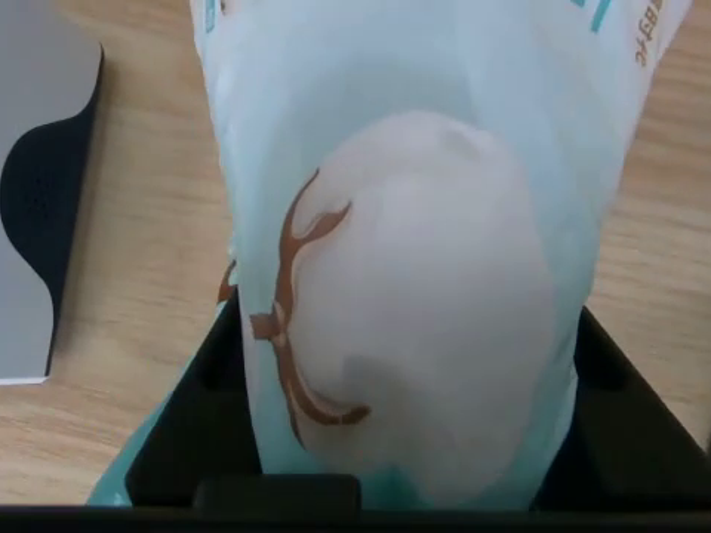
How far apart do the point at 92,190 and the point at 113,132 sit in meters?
0.021

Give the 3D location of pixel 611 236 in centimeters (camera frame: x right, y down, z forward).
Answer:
(8.3, -1.0, 15.5)

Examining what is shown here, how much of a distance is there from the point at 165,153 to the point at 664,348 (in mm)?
175

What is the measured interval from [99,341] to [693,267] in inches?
7.63

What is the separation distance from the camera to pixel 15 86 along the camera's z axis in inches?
5.16

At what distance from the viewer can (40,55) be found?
5.46 inches

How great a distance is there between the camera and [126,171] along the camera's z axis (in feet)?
0.541

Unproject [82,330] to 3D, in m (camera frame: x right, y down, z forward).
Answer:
(-0.090, 0.021, 0.161)

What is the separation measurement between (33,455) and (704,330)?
0.714 ft

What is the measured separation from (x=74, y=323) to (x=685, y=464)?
0.169 meters

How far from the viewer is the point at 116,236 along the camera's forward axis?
0.163 meters

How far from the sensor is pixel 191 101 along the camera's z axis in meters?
0.166

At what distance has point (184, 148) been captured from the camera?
0.164 metres

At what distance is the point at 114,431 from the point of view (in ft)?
0.512

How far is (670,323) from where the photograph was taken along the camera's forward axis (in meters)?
0.151

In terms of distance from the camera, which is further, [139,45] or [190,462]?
[139,45]

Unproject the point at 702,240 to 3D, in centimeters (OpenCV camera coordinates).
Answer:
(11.2, -0.8, 15.3)

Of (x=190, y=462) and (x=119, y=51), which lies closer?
(x=190, y=462)

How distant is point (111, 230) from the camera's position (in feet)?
0.537

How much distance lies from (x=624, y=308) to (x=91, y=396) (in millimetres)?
174

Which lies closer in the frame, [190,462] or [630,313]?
[190,462]
